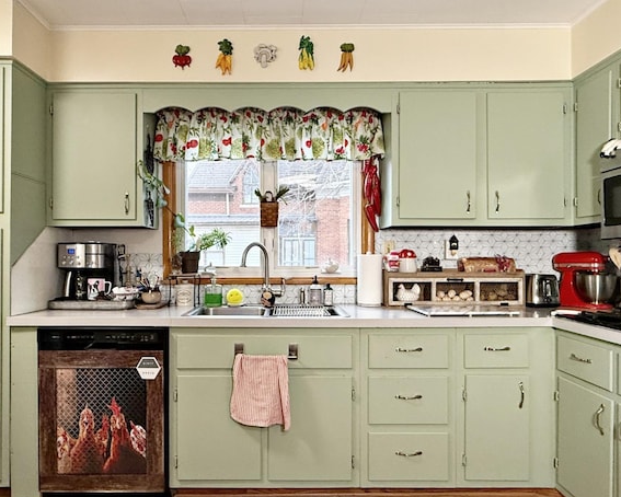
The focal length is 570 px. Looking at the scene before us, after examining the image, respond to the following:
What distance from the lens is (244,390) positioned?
2.75 meters

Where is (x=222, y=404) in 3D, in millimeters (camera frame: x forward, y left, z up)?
(2777, 425, -757)

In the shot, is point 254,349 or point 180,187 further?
point 180,187

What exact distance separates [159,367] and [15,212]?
41.1 inches

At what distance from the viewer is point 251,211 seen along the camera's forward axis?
360 centimetres

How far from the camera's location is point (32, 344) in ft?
9.03

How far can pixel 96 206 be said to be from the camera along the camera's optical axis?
3.15 metres

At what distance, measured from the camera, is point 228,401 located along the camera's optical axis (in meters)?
2.78

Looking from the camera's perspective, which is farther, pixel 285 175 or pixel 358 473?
pixel 285 175

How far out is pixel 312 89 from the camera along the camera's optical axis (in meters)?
3.21

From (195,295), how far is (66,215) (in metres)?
0.87

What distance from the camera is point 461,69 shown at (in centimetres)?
322

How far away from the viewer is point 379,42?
3.22 meters

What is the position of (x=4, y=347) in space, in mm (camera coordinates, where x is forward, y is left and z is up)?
(2748, 1482, -481)

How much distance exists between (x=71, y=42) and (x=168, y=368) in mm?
1894

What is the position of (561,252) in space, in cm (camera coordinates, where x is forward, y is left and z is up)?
(354, -153, -2)

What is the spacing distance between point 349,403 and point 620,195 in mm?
1584

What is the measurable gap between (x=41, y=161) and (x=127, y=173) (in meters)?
0.46

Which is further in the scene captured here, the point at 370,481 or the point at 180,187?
the point at 180,187

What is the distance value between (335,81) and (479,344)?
5.26 feet

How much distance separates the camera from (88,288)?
3.25 m
